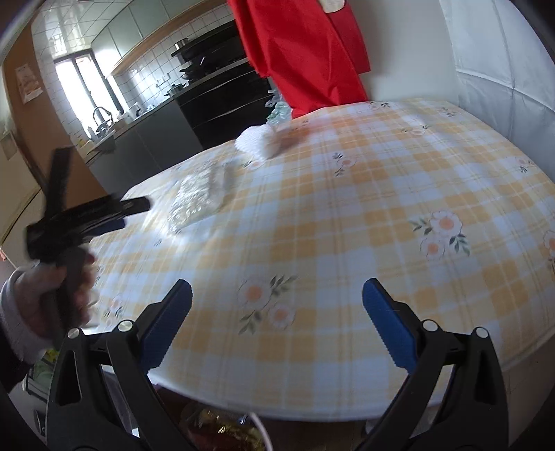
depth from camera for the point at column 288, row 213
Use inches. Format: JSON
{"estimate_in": 10.7}
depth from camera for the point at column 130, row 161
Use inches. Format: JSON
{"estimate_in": 57.7}
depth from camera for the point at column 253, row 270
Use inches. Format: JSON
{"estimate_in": 8.9}
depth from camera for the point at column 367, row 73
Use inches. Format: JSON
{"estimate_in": 16.3}
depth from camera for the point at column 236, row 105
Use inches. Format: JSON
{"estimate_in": 69.8}
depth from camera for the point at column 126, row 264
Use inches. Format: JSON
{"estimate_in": 13.2}
